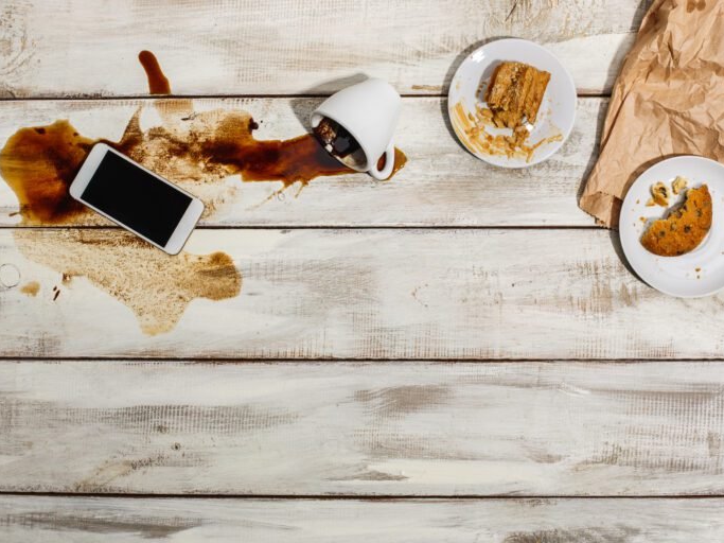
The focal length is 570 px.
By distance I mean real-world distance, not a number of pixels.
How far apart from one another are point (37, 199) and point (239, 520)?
2.07ft

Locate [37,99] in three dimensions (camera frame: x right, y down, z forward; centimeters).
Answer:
(-55, -29, 98)

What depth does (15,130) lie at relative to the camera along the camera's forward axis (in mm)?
975

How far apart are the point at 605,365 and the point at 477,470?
27cm

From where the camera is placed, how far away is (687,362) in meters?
0.92

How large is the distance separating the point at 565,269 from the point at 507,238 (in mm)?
108

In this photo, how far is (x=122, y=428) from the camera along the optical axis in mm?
964

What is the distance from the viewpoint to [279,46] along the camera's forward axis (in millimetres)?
958

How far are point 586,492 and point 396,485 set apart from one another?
310 mm

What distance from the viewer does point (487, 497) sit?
3.08 feet

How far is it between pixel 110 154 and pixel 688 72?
92cm

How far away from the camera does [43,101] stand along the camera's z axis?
3.19 ft

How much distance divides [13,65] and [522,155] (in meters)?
0.86

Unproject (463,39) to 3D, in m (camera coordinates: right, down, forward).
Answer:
(0.17, -0.38, 0.94)

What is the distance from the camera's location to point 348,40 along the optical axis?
0.95 m

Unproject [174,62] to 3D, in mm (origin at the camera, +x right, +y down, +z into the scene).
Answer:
(-314, -351, 967)

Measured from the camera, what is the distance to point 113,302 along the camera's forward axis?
37.8 inches

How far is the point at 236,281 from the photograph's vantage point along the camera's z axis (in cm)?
95
